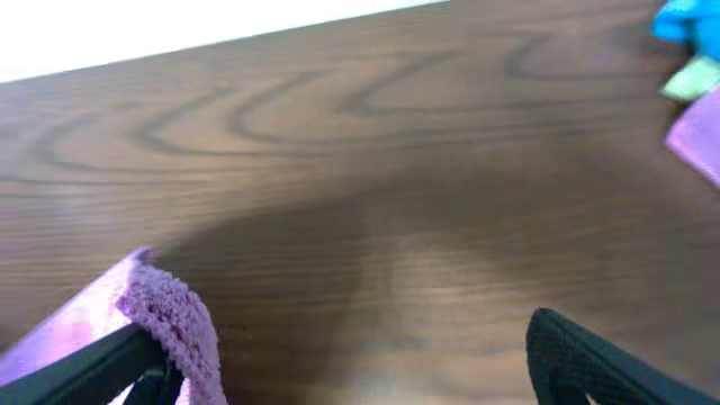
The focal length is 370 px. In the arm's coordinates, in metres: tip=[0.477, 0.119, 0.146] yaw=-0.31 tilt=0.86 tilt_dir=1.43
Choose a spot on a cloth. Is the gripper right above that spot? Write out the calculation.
Cloth: pixel (693, 82)
Where the gripper would land: (403, 351)
Offset right in the picture ≈ 0.204 m
Offset up in the picture ≈ 0.167 m
Picture right, in the arm's axes = (cos(yaw), sin(yaw)) = (cos(-0.31), sin(-0.31)) = (0.952, -0.305)
Picture up, in the arm's axes = (-sin(yaw), cos(yaw)) = (0.305, 0.952)
Move = offset right · picture right + offset up · picture up = 0.204 · (0.952, -0.305) + 0.167 · (0.305, 0.952) = (0.245, 0.097) m
Target = tip + move = (0.477, 0.119) + (0.245, 0.097) = (0.722, 0.216) m
Length of the move = √(0.245² + 0.097²) = 0.264 m
Lined up (within 0.02 m)? 0.264 ≥ 0.02, so no
